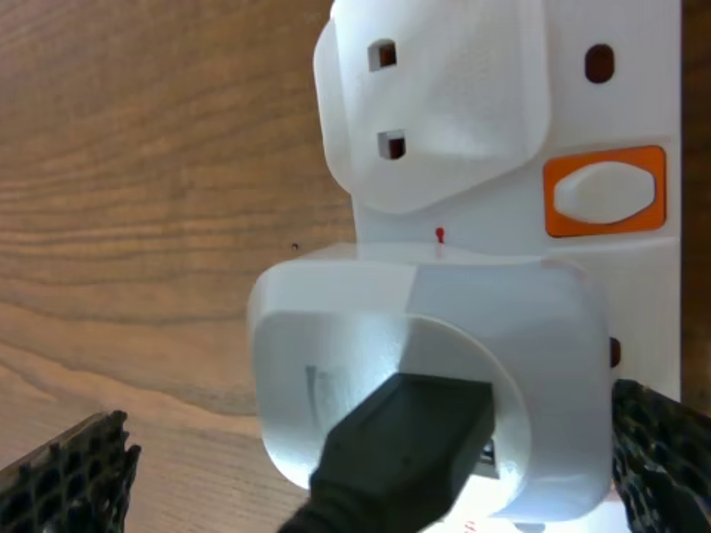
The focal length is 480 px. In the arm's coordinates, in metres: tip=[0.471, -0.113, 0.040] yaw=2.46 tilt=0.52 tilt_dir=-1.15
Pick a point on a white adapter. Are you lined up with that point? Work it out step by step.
White adapter: pixel (501, 101)
Going straight down, the gripper lands at: (345, 440)
Error right in the picture: about 0.022 m
Error up in the picture: about 0.065 m
Picture right, in the arm's axes = (cos(yaw), sin(yaw)) = (cos(2.46), sin(2.46)) = (-0.777, 0.630)
Picture up, in the arm's axes = (-sin(yaw), cos(yaw)) = (-0.630, -0.777)
Move = error right * picture right + error up * picture up = 0.022 * (-0.777, 0.630) + 0.065 * (-0.630, -0.777) = (-0.058, -0.037) m
New position = tip + move = (0.471, -0.113) + (-0.058, -0.037) = (0.413, -0.150) m
Distance to move = sqrt((-0.058)^2 + (-0.037)^2) = 0.069 m
Lined up (within 0.02 m)? 0.069 >= 0.02, so no
